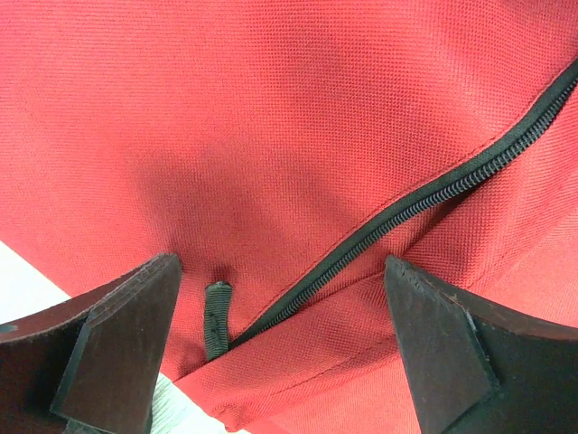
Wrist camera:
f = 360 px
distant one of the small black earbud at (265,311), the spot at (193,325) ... Small black earbud not found
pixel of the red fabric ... (289,108)
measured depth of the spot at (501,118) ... 115 mm
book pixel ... Book not found
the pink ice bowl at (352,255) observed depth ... Pink ice bowl not visible
